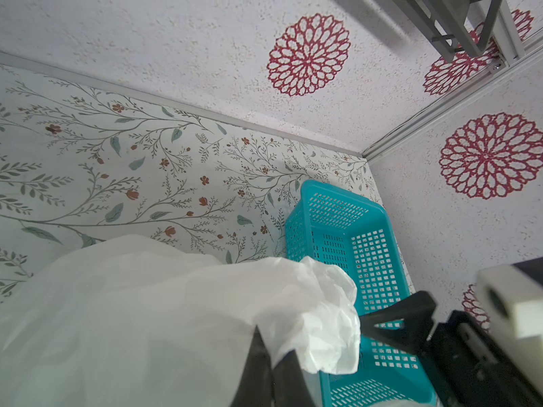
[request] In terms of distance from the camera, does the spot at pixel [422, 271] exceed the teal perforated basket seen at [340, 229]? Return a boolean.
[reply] True
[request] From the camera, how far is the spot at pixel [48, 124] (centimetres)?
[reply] Approximately 31.3cm.
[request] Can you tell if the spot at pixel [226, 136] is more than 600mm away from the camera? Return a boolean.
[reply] False
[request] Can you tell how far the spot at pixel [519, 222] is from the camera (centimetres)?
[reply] It's roughly 53.8cm from the lens.
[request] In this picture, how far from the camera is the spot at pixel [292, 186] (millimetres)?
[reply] Roughly 530mm from the viewpoint.
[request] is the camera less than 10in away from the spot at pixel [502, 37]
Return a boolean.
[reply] False
